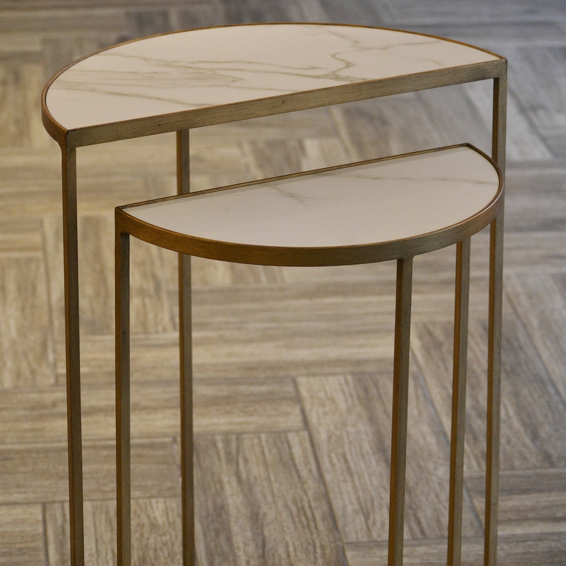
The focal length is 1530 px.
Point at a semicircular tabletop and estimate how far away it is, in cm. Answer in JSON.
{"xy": [238, 68], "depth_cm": 140.6}
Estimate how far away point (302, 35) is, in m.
1.510
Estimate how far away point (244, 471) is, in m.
1.889
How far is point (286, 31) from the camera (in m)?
1.524
